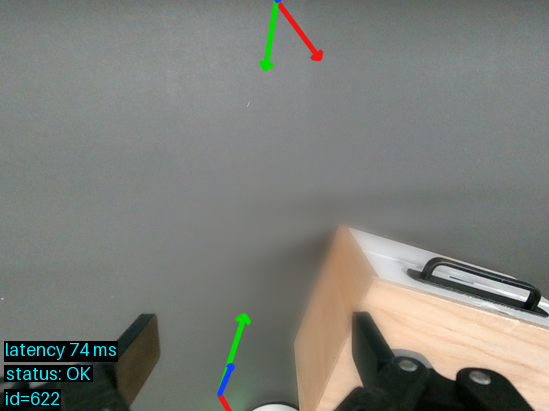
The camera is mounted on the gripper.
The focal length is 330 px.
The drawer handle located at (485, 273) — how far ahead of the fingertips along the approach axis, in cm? Approximately 26.5 centimeters.
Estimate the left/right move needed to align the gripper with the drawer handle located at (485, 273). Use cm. About 28.4 centimeters right.
